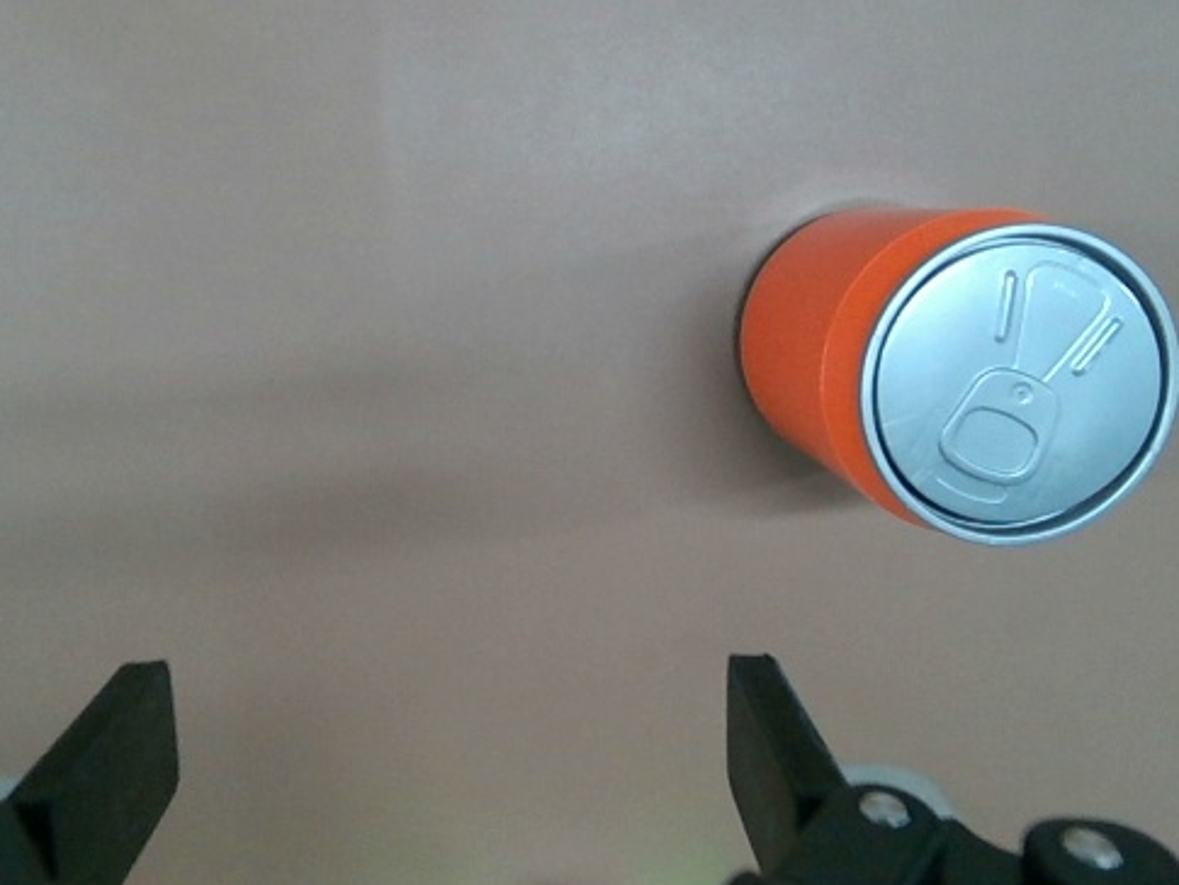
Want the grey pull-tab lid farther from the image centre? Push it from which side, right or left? Left.
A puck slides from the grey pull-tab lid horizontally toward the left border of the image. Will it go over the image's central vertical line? Yes.
